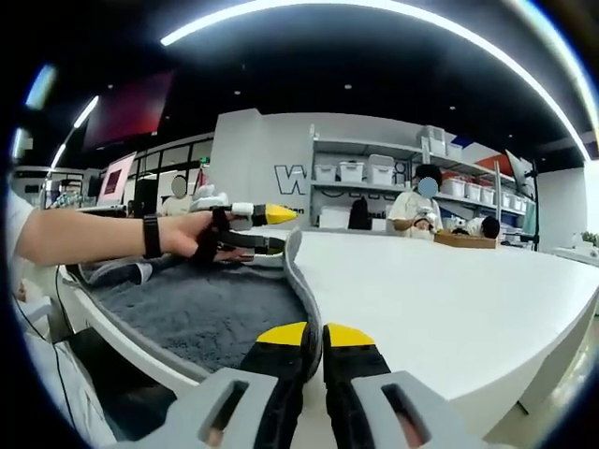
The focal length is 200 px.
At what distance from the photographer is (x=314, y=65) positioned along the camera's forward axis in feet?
5.881

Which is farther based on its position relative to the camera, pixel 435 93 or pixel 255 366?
pixel 435 93

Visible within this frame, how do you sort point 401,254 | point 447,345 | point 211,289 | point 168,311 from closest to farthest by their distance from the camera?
point 447,345
point 168,311
point 211,289
point 401,254

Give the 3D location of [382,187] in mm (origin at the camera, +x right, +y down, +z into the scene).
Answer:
(851, -547, 2187)

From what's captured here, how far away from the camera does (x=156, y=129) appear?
1.771 feet

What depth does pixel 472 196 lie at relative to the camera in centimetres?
213.5

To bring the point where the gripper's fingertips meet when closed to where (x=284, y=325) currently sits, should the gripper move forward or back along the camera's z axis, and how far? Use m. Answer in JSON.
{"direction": "forward", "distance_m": 0.033}

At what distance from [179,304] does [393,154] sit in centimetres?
290.2

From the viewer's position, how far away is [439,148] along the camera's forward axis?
210.8 cm

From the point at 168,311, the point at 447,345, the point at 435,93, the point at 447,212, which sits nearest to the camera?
the point at 447,345

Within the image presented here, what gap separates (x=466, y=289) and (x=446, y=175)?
3230 mm

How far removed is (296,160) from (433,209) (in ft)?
6.948

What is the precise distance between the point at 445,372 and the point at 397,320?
0.289ft

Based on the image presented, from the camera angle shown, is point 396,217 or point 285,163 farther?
point 285,163

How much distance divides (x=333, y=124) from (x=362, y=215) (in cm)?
154.2

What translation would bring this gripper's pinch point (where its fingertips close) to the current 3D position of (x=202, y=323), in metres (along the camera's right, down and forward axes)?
(-0.106, 0.023, 0.015)

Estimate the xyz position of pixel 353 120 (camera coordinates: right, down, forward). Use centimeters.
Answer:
(69.1, -182.6, 275.0)

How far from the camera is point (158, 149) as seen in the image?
11.366 feet

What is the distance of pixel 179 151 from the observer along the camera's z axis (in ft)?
11.380

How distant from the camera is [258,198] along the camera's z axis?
291.1 cm

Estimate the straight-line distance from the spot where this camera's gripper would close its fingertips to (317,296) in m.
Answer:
0.114

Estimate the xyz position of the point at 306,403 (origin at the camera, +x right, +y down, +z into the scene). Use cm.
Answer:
(-0.2, 9.3, 7.8)

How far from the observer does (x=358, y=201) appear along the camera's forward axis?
102.44 inches

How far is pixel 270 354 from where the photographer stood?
0.072m

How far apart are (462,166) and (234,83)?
3554 millimetres

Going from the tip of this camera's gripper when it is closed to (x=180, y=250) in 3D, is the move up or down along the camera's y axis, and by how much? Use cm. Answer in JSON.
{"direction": "up", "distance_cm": 3.1}
